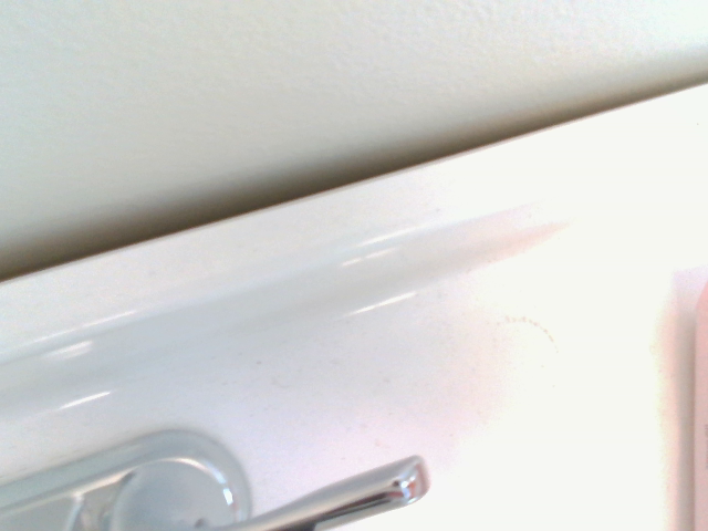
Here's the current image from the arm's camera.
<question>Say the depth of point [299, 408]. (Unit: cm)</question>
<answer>The camera is 23.4 centimeters from point [299, 408].</answer>
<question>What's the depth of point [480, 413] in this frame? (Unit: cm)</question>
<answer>25.5 centimeters, roughly.</answer>
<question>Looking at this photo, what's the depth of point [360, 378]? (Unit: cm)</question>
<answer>About 24.0 centimeters.</answer>
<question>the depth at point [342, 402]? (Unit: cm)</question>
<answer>Point [342, 402] sits about 23.9 centimeters away.</answer>
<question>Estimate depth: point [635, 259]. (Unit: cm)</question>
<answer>Point [635, 259] sits about 26.5 centimeters away.</answer>
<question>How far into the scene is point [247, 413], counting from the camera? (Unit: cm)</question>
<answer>It's 23.0 centimeters away.</answer>
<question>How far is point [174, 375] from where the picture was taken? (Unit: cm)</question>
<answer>Approximately 22.5 centimeters.</answer>
